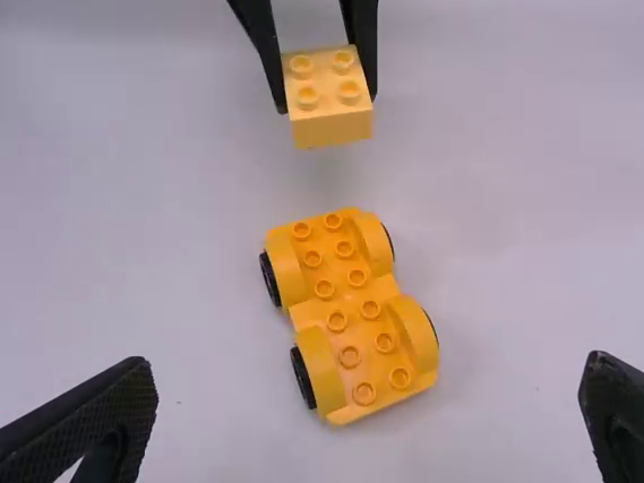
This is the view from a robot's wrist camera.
teleop here, will the block at x=328, y=98 fit between the pads at 8 centimetres open? Write 1 for yes and 0 for no. 1
